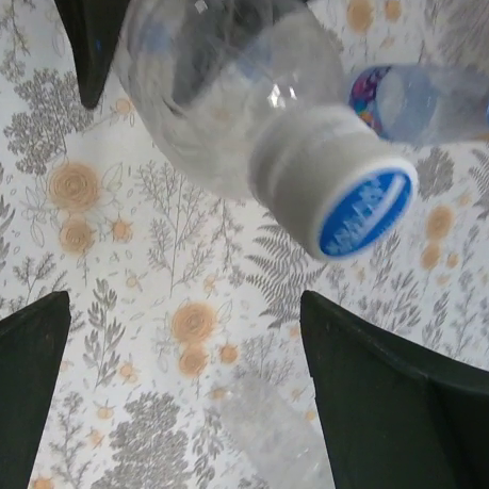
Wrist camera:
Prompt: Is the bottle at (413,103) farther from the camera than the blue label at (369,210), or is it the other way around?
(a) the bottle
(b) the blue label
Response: (a) the bottle

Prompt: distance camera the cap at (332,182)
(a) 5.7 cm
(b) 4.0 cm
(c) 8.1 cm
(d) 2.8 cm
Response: (c) 8.1 cm

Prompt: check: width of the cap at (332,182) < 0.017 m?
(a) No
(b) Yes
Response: (a) No

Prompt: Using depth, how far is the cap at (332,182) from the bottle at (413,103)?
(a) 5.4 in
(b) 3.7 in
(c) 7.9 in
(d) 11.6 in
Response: (d) 11.6 in

